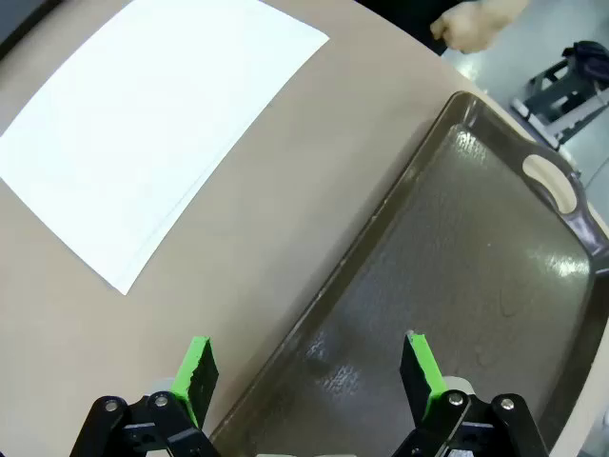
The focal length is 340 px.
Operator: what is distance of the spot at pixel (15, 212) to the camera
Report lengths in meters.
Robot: 0.224 m.
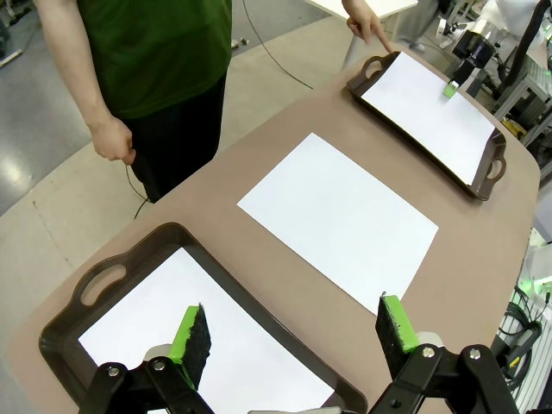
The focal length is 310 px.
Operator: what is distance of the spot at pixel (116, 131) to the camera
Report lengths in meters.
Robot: 0.506 m.
